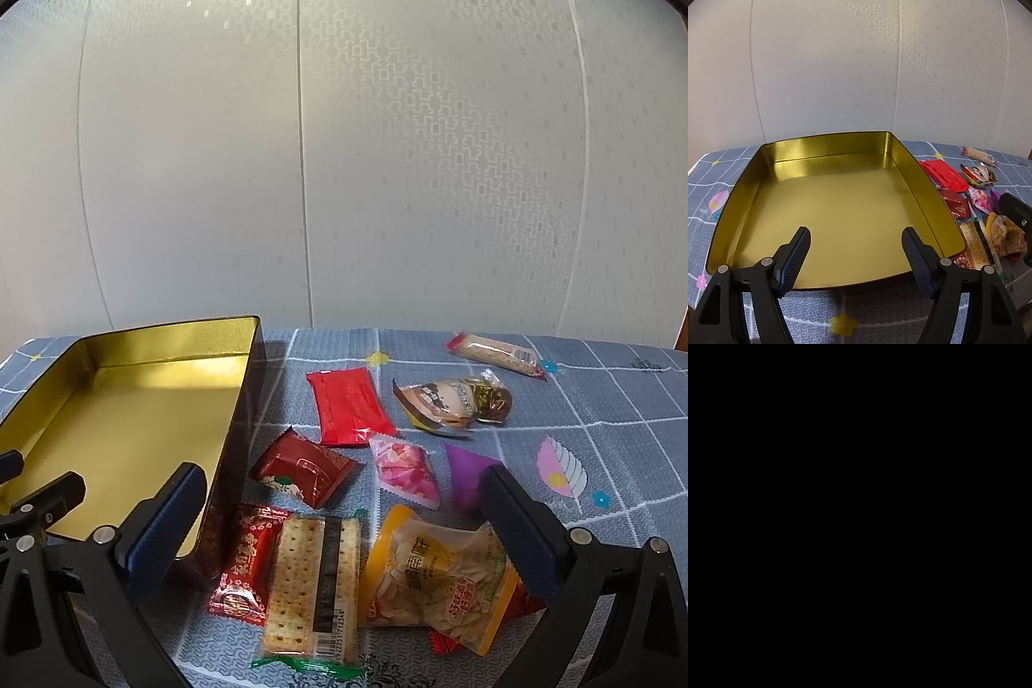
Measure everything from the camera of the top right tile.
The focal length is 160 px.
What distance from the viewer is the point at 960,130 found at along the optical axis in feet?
1.429

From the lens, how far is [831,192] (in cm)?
25.6

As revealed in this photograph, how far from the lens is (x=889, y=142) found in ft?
1.098

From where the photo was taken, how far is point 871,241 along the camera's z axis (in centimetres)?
18.6

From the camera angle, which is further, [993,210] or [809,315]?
[993,210]

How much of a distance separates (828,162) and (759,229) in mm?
187

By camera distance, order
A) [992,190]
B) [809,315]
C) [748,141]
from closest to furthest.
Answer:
[809,315] → [992,190] → [748,141]

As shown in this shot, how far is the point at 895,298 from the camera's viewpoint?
0.126 m

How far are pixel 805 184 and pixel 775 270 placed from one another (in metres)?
0.219

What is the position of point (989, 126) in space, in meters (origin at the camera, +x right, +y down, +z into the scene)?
(0.449, -0.166, 0.417)

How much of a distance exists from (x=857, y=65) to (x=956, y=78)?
0.900 ft

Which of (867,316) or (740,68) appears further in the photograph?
(740,68)

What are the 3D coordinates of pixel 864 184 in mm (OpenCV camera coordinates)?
(7, 21, 273)

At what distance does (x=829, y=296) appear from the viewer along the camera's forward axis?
127mm

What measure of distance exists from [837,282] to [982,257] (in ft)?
0.582

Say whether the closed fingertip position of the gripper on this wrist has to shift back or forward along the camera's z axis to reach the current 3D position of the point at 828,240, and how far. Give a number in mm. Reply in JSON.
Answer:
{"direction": "forward", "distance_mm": 57}

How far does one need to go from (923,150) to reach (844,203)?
245 mm

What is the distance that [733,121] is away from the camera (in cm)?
38.9

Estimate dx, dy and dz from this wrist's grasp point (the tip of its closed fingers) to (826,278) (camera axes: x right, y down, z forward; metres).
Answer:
(-0.033, 0.071, 0.017)

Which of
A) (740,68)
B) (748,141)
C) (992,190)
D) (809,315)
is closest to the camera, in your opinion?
(809,315)

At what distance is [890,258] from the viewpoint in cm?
16.7

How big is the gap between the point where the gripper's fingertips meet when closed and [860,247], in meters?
0.070

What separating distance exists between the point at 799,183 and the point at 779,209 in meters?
0.064

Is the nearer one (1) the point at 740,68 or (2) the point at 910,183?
(2) the point at 910,183

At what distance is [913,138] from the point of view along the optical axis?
0.458 meters

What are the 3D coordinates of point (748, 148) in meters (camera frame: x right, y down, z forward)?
(-0.336, -0.077, 0.402)

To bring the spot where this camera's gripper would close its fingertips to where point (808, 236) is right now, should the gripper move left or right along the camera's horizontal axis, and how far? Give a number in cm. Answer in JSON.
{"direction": "left", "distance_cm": 3.2}
